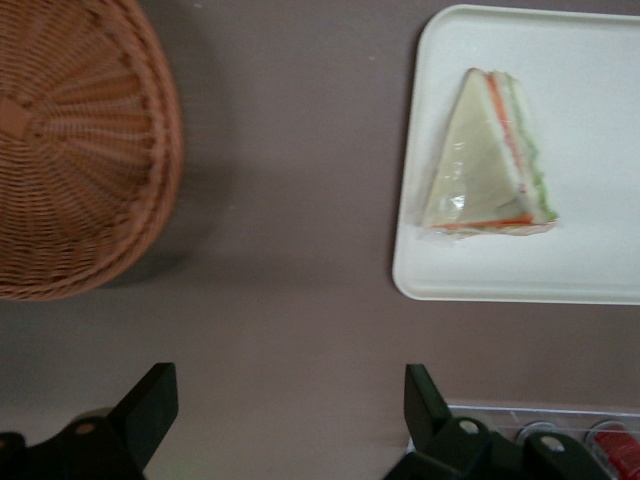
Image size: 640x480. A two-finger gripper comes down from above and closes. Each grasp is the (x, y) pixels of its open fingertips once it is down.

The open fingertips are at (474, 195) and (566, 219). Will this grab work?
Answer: Yes

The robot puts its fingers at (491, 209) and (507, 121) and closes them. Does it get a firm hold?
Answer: No

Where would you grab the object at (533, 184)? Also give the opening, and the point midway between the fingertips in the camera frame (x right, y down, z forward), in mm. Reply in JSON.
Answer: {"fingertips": [[524, 243], [545, 158]], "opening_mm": 67, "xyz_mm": [163, -33, 297]}

